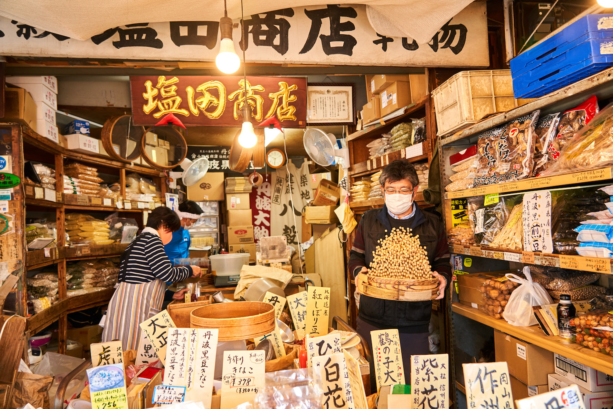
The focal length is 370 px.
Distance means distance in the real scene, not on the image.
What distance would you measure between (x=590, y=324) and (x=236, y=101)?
10.1 feet

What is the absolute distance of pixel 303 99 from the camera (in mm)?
3668

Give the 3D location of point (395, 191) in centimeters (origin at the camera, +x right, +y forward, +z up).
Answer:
(56, 233, 8)

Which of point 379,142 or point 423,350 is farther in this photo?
point 379,142

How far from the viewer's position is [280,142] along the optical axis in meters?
6.95

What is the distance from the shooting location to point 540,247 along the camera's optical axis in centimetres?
191

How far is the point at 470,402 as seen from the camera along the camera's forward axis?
3.58ft

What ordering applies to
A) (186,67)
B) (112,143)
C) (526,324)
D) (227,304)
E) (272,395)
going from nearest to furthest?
(272,395) < (227,304) < (526,324) < (186,67) < (112,143)

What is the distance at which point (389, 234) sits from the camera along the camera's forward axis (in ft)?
7.86

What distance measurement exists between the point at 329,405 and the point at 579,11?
3246 millimetres

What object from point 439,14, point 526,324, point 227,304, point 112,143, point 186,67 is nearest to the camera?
point 227,304

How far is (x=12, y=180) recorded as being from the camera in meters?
2.71

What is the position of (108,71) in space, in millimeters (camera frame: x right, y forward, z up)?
(-1722, 3252, 1159)

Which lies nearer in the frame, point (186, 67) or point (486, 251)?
point (486, 251)

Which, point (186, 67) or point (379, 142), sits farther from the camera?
point (379, 142)

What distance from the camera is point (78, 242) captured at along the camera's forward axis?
4.13 metres

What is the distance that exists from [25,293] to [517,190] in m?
3.45

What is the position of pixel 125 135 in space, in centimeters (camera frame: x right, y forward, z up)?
(-200, 411, 76)

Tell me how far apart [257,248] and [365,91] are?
3.58 meters

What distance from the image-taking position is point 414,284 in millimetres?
1895

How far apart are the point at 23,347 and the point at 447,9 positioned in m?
2.92

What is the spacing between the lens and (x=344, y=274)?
4695 mm

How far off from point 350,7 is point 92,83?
3.10 metres
